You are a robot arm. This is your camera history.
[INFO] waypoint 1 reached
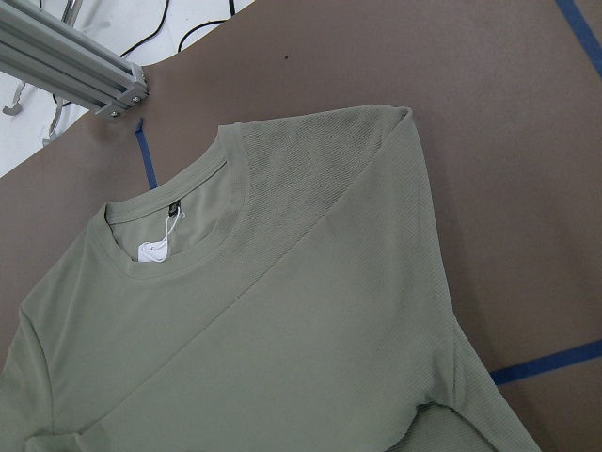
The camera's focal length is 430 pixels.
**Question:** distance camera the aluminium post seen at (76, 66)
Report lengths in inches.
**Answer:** about 16.2 inches

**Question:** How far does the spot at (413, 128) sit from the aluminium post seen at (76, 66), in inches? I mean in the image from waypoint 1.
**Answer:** about 12.5 inches

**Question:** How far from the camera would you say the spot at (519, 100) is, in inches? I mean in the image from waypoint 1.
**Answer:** about 12.9 inches

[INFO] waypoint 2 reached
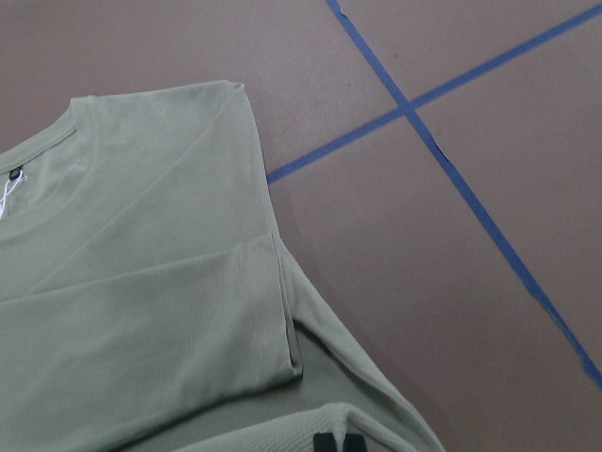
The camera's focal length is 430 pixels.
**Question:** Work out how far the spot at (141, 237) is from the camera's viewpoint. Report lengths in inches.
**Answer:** about 15.2 inches

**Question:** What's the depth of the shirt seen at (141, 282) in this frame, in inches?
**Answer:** about 14.5 inches

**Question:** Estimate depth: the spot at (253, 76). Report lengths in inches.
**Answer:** about 17.6 inches

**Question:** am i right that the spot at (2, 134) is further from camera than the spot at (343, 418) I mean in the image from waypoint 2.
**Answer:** yes

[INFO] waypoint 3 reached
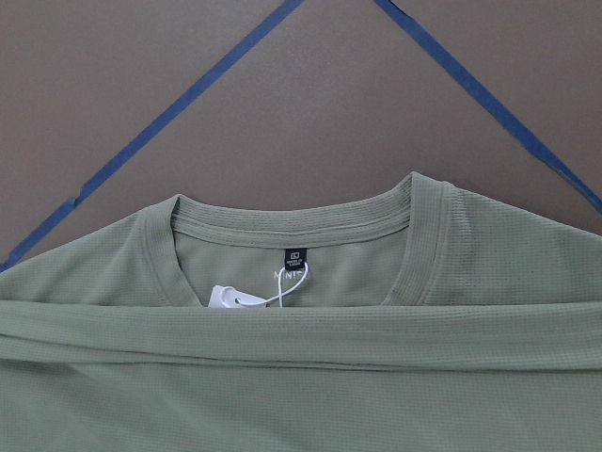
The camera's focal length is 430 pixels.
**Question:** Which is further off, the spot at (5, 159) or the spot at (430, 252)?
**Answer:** the spot at (5, 159)

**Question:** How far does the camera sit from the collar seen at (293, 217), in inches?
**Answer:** about 11.5 inches

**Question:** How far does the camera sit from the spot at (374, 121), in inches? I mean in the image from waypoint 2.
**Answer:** about 16.2 inches

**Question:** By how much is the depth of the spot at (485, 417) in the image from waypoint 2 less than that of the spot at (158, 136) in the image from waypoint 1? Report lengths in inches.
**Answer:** 6.2 inches

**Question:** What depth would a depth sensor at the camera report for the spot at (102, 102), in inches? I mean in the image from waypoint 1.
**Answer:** about 18.4 inches

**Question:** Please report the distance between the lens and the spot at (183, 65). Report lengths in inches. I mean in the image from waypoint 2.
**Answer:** about 18.3 inches

